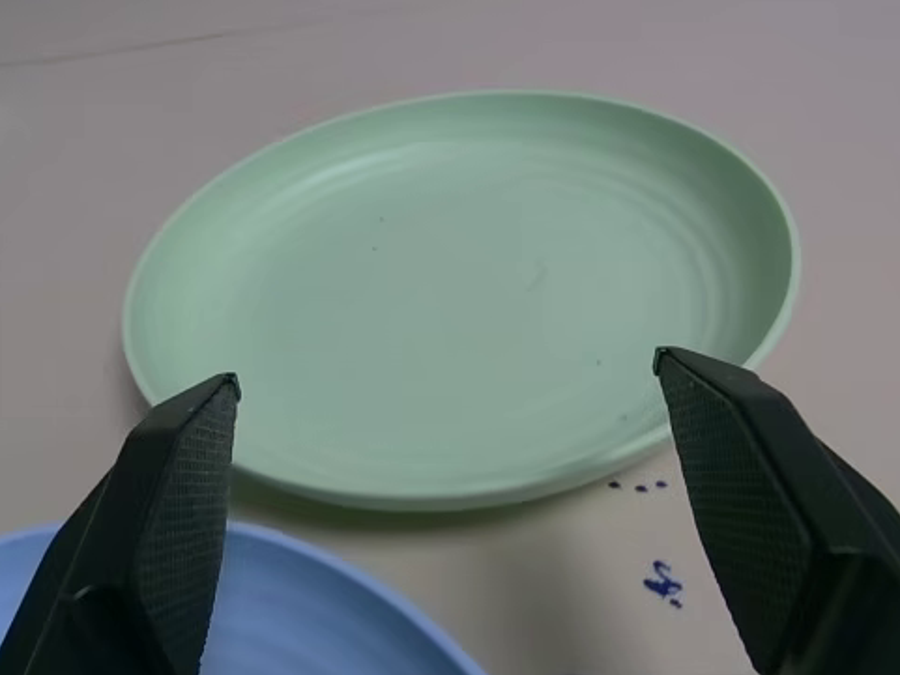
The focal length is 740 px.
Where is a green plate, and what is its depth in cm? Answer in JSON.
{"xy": [436, 287], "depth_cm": 23.0}
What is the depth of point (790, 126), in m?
0.284
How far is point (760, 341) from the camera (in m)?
0.170
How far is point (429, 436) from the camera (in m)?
0.188
